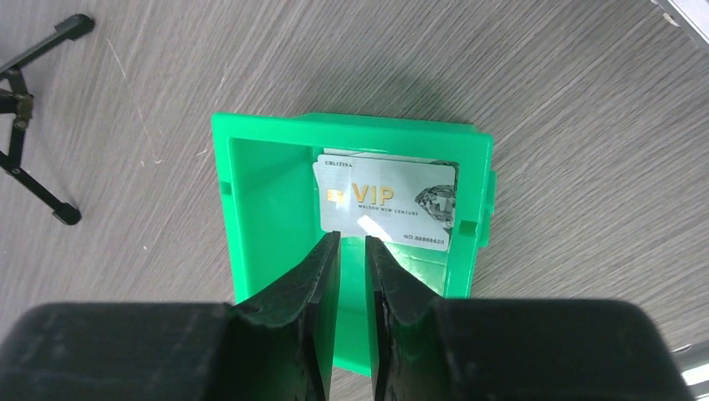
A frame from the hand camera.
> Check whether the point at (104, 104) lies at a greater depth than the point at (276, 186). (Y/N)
Y
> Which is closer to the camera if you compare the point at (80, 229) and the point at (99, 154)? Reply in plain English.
In the depth comparison of the point at (80, 229) and the point at (99, 154), the closer one is the point at (99, 154).
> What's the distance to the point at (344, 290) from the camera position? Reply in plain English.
The point at (344, 290) sits 0.267 meters from the camera.
